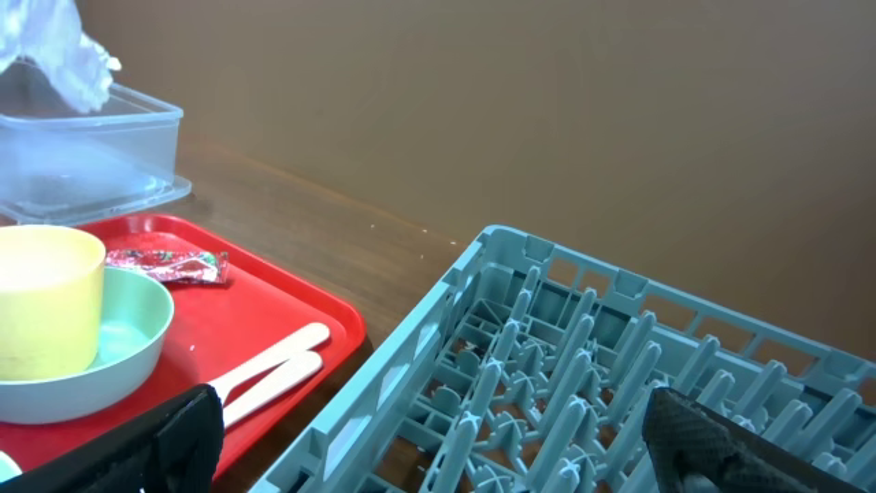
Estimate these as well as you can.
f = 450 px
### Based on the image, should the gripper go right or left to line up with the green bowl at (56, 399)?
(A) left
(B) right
(A) left

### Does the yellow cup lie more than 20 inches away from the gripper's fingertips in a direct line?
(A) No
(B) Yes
(A) No

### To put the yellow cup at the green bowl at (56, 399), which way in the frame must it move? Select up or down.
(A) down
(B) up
(A) down

